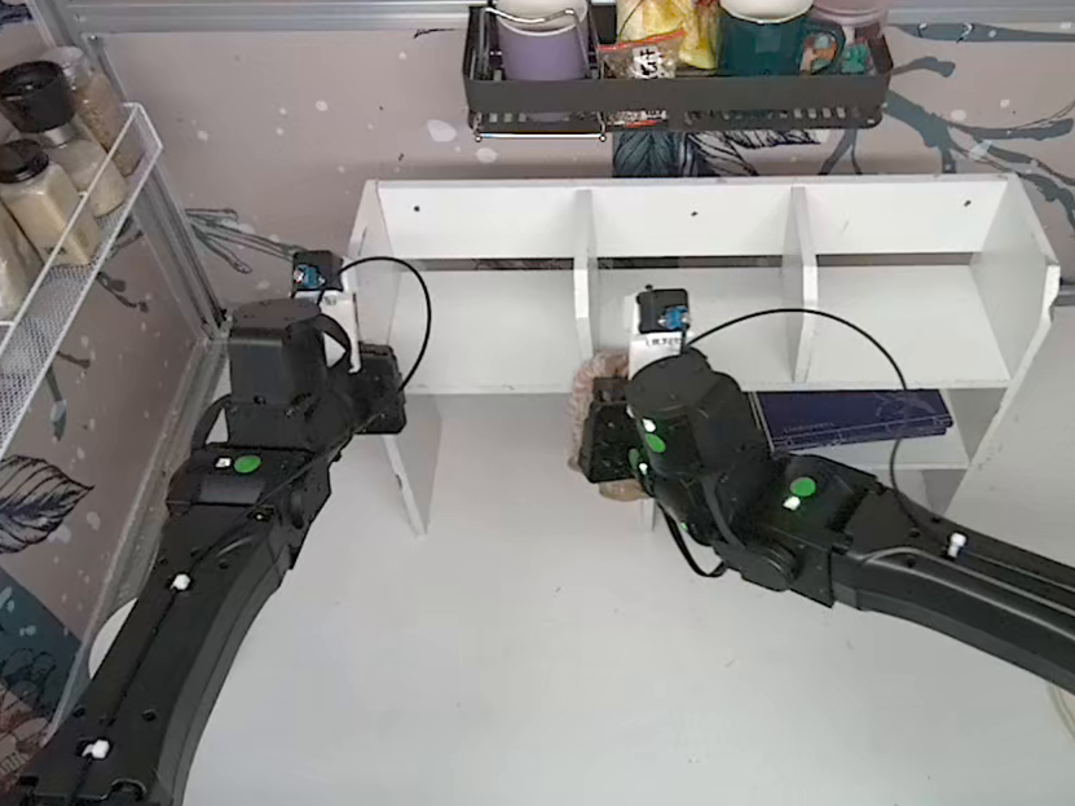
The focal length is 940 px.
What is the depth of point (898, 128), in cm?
111.2
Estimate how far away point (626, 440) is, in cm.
68.3
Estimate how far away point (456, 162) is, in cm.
113.1
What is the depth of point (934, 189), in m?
0.838
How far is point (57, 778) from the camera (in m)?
0.422
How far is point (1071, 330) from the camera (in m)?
1.219
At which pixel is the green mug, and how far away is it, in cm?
(765, 22), 81.1 cm
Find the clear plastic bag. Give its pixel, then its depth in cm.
(1, 268), 71.6 cm
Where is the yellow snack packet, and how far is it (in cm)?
(669, 18), 86.2 cm
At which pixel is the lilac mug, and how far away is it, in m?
(543, 23), 0.808 m
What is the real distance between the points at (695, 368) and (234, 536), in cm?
28.9
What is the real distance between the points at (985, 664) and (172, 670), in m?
0.431
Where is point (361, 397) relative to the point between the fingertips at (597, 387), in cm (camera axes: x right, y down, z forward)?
-17.9, 0.7, -6.8
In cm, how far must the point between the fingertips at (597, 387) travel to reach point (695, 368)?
20.8
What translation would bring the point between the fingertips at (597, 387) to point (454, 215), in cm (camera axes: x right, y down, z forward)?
-12.9, -15.5, 6.3
